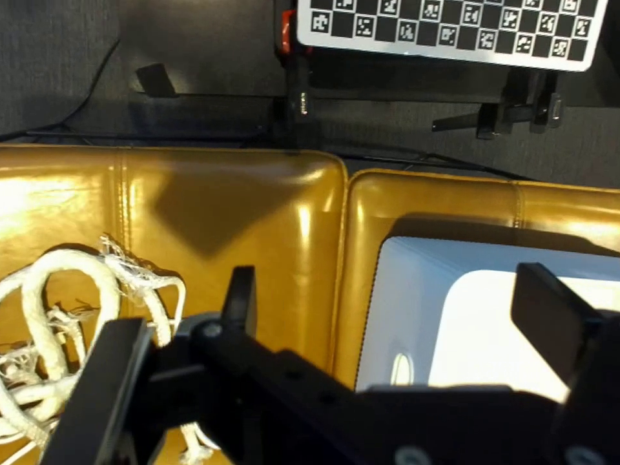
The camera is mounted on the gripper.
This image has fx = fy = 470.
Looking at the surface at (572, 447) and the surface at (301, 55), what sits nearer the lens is the surface at (572, 447).
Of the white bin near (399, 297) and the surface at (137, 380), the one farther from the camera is the white bin near (399, 297).
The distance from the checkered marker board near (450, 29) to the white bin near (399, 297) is 9.6 in.
